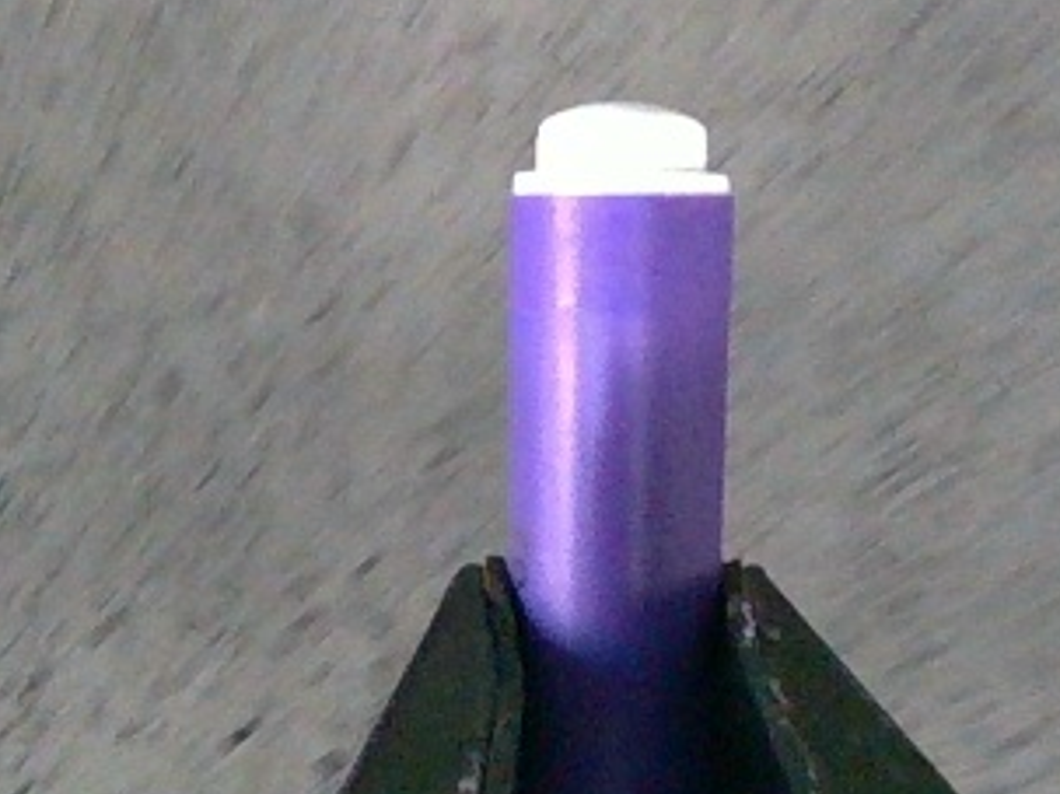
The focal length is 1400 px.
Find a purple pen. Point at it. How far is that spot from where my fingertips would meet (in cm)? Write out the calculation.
Where the fingertips would meet: pixel (594, 622), depth ≈ 10.2 cm
Purple pen: pixel (624, 218), depth ≈ 8.9 cm
Ahead = object depth - fingertip depth = 8.9 - 10.2 = -1.3 cm
Right of the fingertips ≈ 0.1 cm
Down from the fingertips ≈ -2.8 cm
Straight-line distance = √(ahead² + right² + down²) = √((-1.3)² + 0.1² + (-2.8)²) = 3.1 cm
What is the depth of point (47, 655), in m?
0.159
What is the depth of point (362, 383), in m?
0.170
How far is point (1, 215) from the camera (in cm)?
17.2
